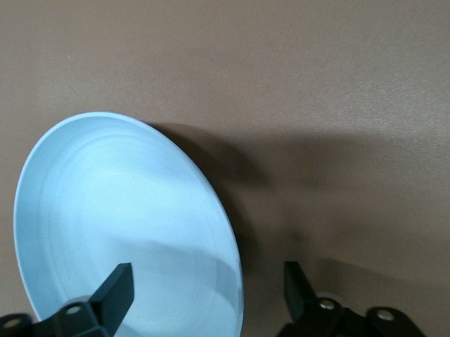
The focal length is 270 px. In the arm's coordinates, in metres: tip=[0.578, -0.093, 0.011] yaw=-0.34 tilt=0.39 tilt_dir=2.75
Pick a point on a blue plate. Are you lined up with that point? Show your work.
Blue plate: at (119, 218)
Where the gripper would land: (217, 260)
Gap right in the picture ≈ -0.080 m
Gap up in the picture ≈ 0.019 m
Picture right, in the arm's axes = (cos(yaw), sin(yaw)) = (cos(-0.34), sin(-0.34)) = (0.943, -0.333)
Picture up, in the arm's axes = (-sin(yaw), cos(yaw)) = (0.333, 0.943)
Move = gap right × picture right + gap up × picture up = -0.080 × (0.943, -0.333) + 0.019 × (0.333, 0.943) = (-0.069, 0.045) m
New position = tip + move = (0.578, -0.093) + (-0.069, 0.045) = (0.509, -0.048) m
Distance to move = √((-0.069)² + 0.045²) = 0.082 m
Lined up (within 0.02 m)? 0.082 ≥ 0.02, so no
